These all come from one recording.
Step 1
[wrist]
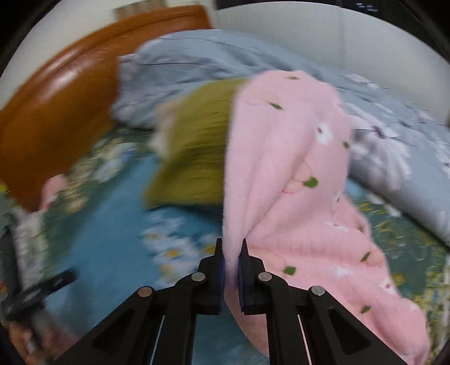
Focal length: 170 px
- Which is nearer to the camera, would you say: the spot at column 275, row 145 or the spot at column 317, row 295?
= spot at column 317, row 295
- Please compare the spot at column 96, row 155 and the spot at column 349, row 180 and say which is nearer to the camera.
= spot at column 349, row 180
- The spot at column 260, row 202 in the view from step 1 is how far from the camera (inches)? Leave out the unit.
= 5.1
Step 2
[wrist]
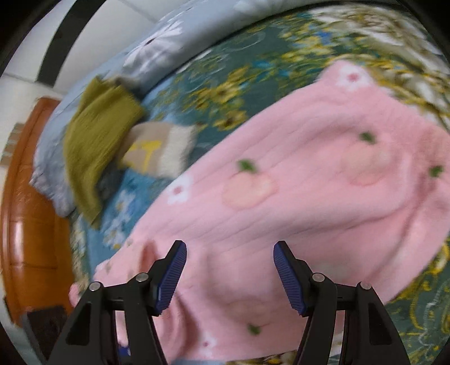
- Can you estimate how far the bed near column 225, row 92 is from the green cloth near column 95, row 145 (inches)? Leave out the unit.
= 10.9
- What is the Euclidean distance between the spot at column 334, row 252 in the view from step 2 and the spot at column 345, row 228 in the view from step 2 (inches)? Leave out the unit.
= 0.7
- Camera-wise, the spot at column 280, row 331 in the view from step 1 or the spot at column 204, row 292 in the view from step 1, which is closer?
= spot at column 280, row 331 in the view from step 1
